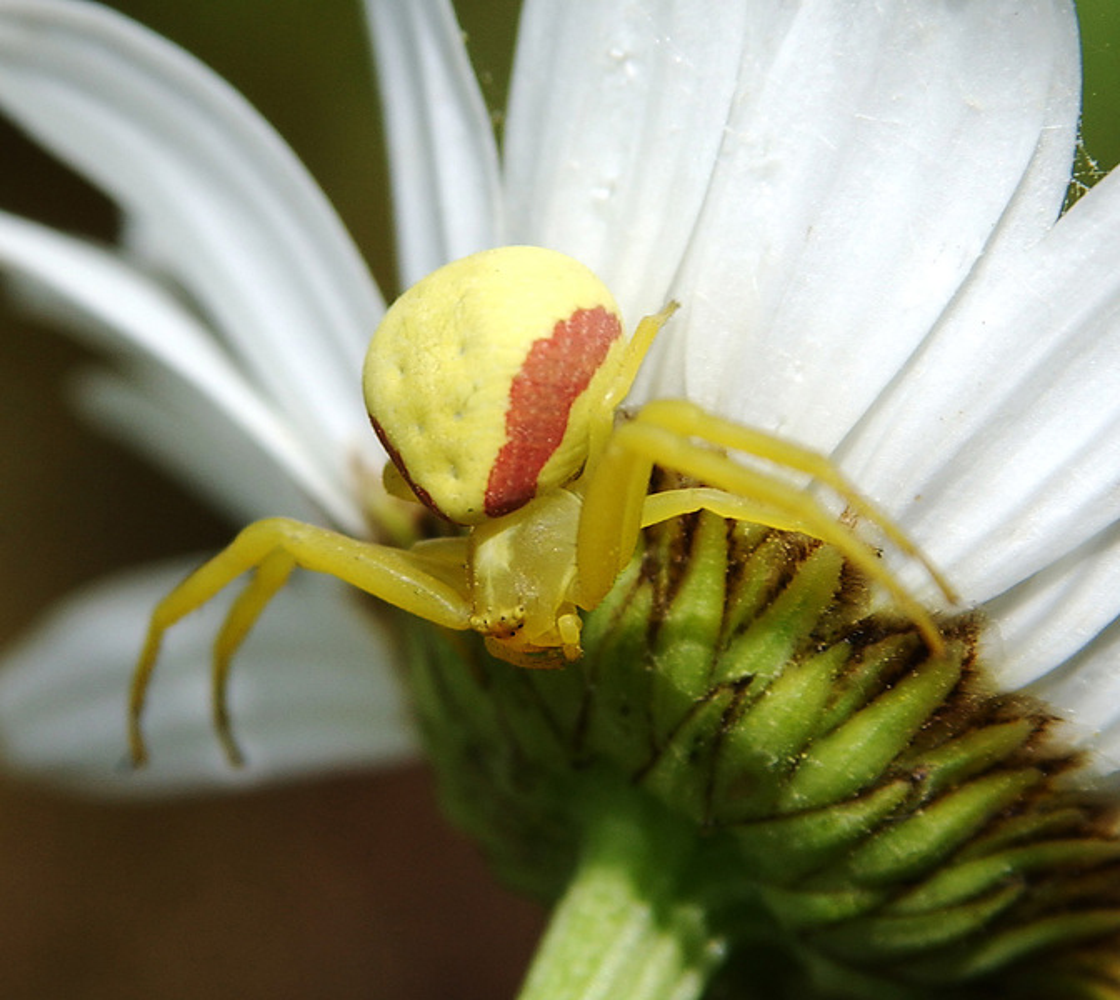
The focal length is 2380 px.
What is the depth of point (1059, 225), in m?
0.058
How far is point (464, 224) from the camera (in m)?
0.068
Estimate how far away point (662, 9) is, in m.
0.062
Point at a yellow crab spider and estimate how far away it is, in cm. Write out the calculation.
Pixel: (522, 474)
Edge pixels: (162, 600), (815, 454)
Size in pixels = √((815 − 162)² + (600 − 454)²) = 669 px
Actual size ≈ 1.7 cm
Depth = focal length × actual size ÷ size in pixels = 2380 × 1.7 ÷ 669 = 6.0 cm
